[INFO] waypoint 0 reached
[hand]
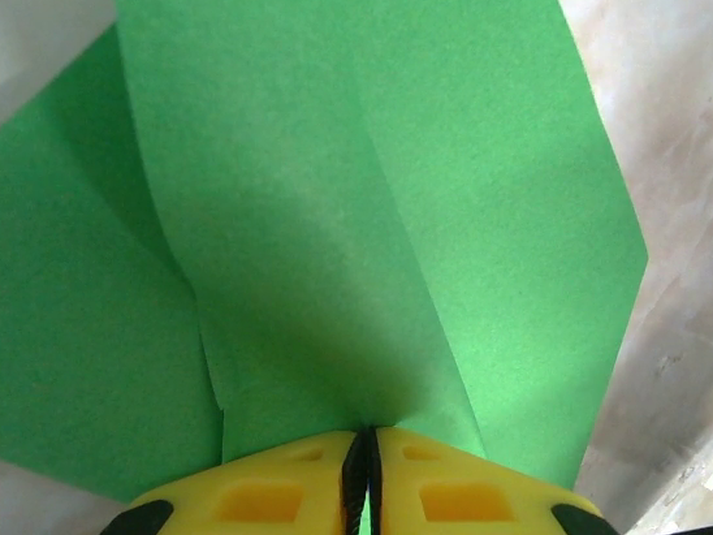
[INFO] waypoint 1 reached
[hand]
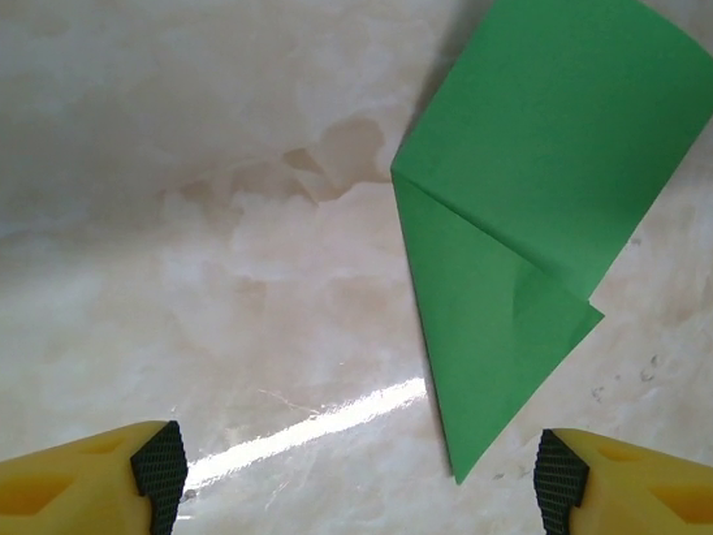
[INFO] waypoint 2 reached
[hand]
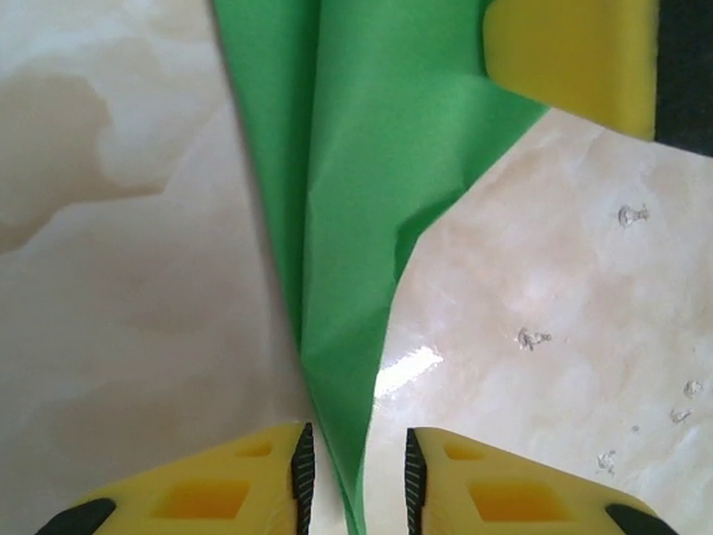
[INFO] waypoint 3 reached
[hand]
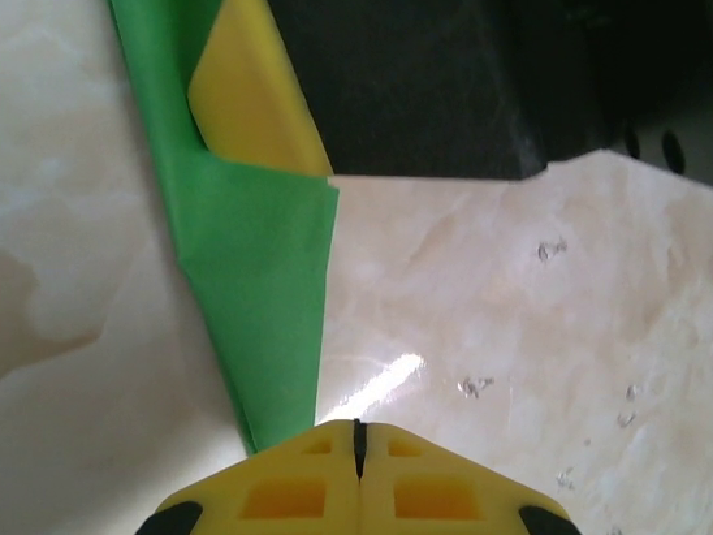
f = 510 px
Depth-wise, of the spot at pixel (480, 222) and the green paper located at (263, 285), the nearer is the green paper located at (263, 285).
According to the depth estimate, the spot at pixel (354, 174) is 3.4 inches from the camera.
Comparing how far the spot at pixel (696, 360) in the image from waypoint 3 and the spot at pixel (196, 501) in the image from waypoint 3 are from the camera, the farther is the spot at pixel (696, 360) in the image from waypoint 3.
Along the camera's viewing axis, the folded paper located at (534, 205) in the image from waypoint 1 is 7.9 inches out.
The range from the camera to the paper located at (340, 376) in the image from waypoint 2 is 4.5 inches.
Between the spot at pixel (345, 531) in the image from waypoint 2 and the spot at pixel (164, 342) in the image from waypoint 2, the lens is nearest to the spot at pixel (164, 342) in the image from waypoint 2.
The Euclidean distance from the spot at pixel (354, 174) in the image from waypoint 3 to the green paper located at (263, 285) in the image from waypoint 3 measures 1.8 inches.
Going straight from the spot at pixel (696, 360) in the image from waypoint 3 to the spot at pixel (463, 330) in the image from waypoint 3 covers 5.2 inches.
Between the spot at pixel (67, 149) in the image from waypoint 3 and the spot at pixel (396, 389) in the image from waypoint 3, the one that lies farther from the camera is the spot at pixel (396, 389) in the image from waypoint 3.
